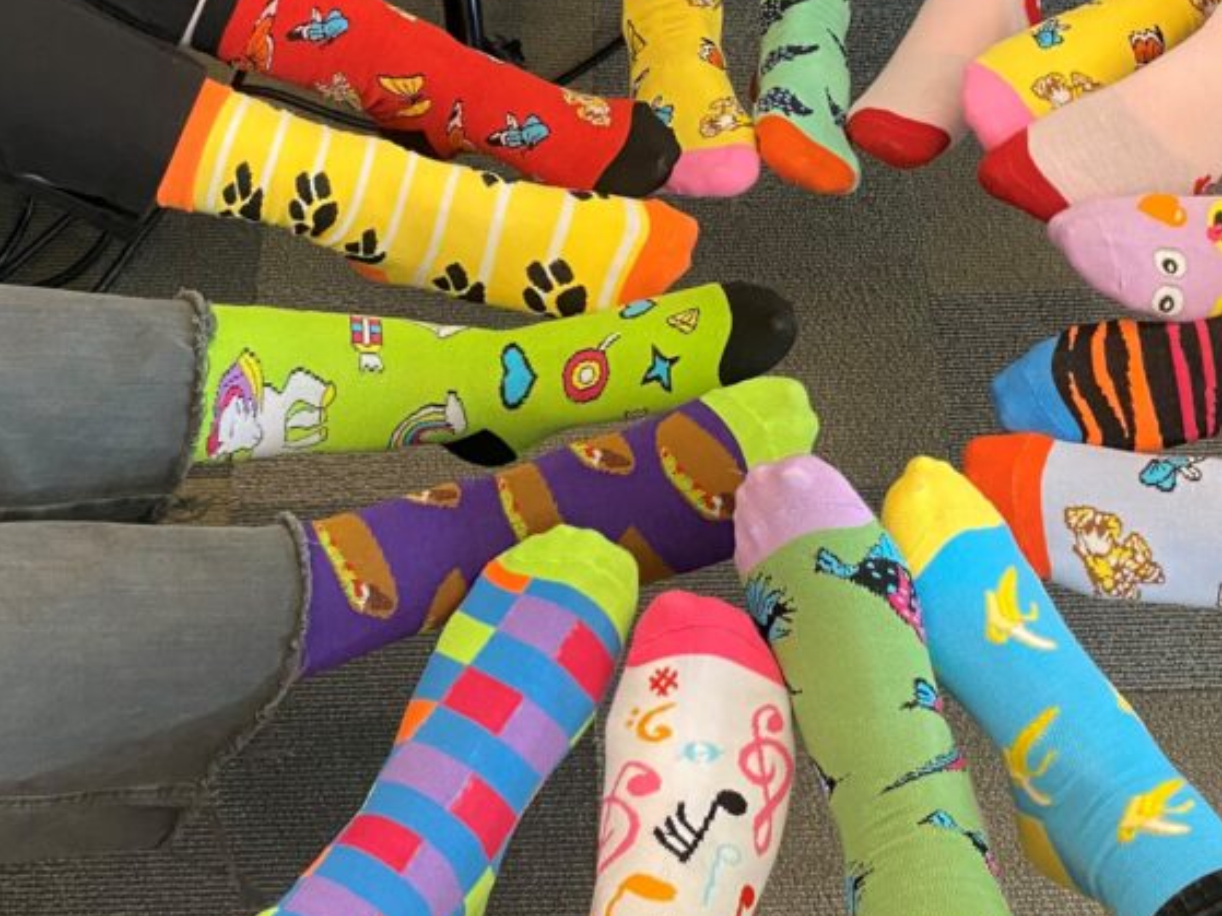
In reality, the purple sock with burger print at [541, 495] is 8 centimetres wide.
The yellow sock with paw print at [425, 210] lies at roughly 112 centimetres from the camera.
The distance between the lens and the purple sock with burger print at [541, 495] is 110 centimetres.
